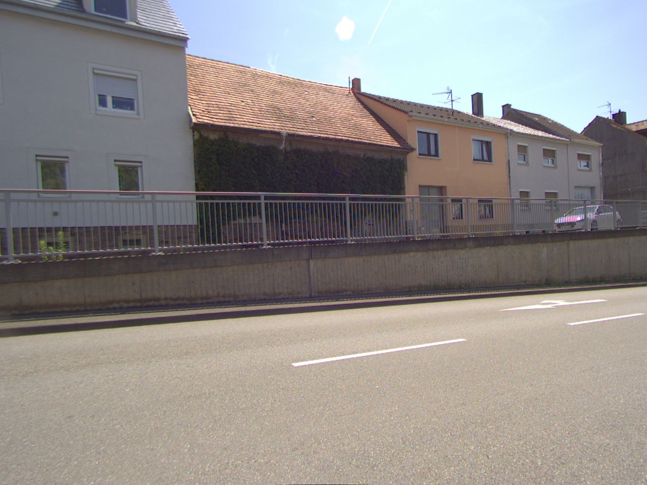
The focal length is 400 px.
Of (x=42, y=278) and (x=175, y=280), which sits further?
(x=175, y=280)

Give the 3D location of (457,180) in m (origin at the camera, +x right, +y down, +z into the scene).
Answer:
(7.82, -3.48, 23.29)

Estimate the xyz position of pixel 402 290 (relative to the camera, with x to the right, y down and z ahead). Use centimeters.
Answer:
(231, 134, 1154)

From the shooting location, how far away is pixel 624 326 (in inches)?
293

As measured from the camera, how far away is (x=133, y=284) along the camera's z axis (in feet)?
27.2

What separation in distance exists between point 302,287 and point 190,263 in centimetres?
289

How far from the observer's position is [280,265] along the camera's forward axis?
9.98 m

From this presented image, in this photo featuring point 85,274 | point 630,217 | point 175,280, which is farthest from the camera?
point 630,217

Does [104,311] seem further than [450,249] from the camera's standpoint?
No

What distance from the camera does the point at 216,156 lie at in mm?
15391

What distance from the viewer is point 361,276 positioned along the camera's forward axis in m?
11.2

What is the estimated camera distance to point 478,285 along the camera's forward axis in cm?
1317

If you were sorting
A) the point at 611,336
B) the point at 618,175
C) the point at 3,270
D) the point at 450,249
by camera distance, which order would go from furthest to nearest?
the point at 618,175, the point at 450,249, the point at 3,270, the point at 611,336

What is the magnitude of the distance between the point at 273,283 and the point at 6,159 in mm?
9352

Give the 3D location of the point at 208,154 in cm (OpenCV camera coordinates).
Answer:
(-436, -319, 1511)

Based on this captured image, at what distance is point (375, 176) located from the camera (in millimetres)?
19664

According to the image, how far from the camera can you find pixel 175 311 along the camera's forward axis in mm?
7754

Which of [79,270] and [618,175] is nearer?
[79,270]

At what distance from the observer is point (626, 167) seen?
39.8 metres

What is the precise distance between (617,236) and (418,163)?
32.6ft

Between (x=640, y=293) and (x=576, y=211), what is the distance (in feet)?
16.6

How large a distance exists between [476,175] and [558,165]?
32.0 feet

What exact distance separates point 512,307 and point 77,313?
30.6 ft
